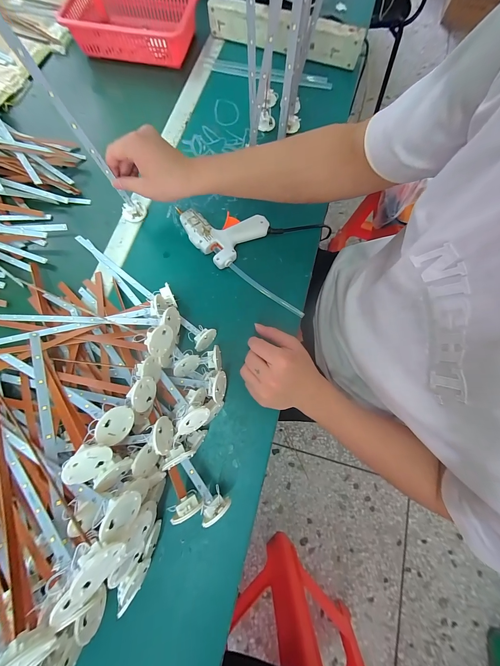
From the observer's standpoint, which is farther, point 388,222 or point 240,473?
point 388,222

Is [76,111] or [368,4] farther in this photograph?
[368,4]

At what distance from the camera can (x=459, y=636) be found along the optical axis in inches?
37.69

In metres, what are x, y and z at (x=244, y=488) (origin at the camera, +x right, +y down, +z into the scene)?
(-0.007, 0.204, 0.324)

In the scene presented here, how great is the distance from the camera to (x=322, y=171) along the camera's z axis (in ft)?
1.06

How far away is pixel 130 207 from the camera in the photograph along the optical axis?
0.41 metres

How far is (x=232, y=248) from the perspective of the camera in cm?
38.7

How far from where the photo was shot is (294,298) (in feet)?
1.29

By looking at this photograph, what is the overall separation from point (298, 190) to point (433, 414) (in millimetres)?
318

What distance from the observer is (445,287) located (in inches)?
9.04

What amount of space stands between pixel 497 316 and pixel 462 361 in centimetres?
4.5

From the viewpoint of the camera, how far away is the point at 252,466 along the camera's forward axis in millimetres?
332

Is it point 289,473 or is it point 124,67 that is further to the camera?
point 289,473

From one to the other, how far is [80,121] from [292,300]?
674 mm

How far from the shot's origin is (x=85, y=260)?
0.41 m

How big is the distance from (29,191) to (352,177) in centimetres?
53.7

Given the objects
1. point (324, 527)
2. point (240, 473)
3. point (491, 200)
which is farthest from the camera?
point (324, 527)

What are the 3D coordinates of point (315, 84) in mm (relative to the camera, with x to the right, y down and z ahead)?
(135, -518, 513)

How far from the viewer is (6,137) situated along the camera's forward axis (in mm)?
448

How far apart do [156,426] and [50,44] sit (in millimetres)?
882

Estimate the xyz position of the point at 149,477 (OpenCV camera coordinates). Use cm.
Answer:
(-10.9, 15.7, 26.8)

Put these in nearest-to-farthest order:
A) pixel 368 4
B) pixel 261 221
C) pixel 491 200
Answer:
1. pixel 491 200
2. pixel 261 221
3. pixel 368 4

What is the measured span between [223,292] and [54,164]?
1.335 ft
